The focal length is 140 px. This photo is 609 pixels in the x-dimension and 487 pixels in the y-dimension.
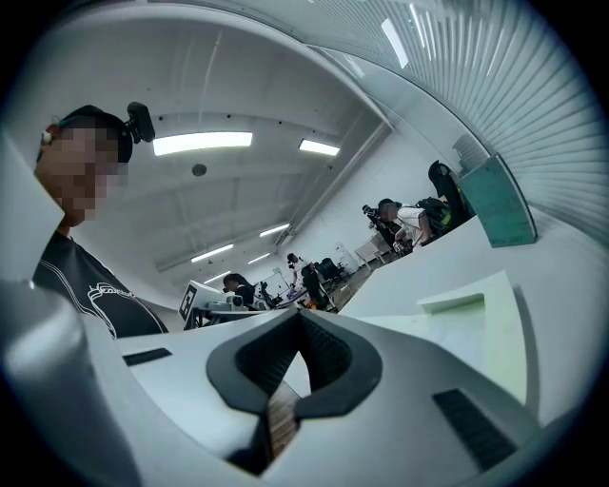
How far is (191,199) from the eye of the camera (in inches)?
115.75

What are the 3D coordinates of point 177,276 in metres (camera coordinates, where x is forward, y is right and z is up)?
(4.477, -4.890, -1.441)

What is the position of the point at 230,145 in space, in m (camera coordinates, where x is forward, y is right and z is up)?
(1.707, -1.025, 1.347)

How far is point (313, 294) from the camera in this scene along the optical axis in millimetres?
2747

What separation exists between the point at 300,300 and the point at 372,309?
7.993 ft

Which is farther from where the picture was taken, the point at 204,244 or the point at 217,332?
the point at 204,244

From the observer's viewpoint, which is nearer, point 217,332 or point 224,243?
point 217,332

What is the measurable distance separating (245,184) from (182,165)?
5.588ft

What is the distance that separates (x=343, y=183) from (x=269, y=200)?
2.686 metres

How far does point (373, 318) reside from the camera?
0.497 meters

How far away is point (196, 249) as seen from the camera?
455.0 cm

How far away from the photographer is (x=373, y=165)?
12.706 ft

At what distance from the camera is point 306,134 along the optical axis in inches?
127.29

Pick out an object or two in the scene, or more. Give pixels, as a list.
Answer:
- folder [481,327]

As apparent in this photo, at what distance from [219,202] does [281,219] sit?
3.074 metres

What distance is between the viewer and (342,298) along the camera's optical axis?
3.535 m

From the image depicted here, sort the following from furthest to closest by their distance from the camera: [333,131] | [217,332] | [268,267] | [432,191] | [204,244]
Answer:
[268,267] > [204,244] > [333,131] > [432,191] > [217,332]

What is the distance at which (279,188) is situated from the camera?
4573mm
